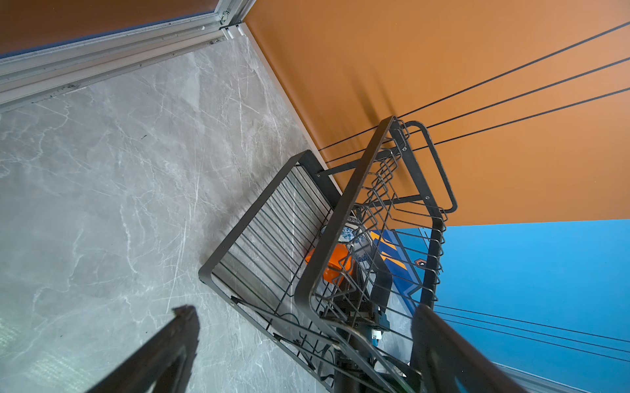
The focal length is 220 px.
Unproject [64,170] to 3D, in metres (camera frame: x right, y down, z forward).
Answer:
(-0.283, -0.024, 0.257)

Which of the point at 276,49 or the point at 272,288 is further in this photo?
the point at 276,49

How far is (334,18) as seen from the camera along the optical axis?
39.1 cm

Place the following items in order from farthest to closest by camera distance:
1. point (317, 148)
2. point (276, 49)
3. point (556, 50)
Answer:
1. point (317, 148)
2. point (276, 49)
3. point (556, 50)

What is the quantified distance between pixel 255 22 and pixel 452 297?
86.1 cm

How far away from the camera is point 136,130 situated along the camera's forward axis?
309mm

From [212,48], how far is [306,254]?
0.418m

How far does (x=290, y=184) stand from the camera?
0.483 m

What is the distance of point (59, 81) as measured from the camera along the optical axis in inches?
10.85

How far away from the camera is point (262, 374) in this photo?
1.255ft

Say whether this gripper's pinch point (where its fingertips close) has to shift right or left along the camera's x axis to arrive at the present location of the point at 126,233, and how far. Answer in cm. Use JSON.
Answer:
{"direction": "left", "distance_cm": 23.4}

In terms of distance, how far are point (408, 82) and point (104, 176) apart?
0.478 meters

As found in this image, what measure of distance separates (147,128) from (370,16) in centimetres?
38.6

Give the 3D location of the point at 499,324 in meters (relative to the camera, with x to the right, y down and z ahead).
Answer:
(0.542, 0.345, 0.619)

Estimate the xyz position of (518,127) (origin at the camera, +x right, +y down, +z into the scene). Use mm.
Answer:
(334, -97, 347)

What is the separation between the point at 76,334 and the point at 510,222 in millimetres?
698

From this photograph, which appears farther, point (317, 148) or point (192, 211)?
point (317, 148)

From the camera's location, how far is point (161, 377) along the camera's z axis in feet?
0.226

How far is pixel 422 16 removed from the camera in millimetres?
329

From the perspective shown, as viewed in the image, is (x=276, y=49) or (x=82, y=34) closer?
(x=82, y=34)

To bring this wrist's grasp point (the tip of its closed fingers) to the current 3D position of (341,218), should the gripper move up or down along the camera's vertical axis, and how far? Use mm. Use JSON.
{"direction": "up", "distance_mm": 29}

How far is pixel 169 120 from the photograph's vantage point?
0.340 meters

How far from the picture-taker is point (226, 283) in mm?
346

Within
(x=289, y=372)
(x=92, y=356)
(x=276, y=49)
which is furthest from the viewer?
(x=276, y=49)

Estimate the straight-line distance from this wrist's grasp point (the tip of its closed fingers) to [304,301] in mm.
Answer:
77

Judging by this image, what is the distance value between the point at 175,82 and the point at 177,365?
15.42 inches

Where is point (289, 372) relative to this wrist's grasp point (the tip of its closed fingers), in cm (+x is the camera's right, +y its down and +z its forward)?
(-3.2, 26.9, 32.5)
